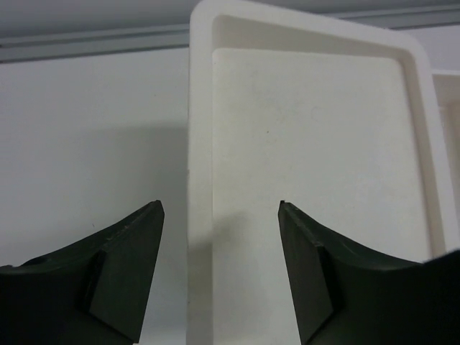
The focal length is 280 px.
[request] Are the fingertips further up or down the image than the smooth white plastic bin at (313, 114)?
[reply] Down
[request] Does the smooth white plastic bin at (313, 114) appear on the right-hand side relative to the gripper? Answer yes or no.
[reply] Yes
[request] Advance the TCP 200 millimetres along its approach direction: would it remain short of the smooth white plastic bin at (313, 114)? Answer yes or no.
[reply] No
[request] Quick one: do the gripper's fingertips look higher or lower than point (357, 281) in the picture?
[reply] Higher
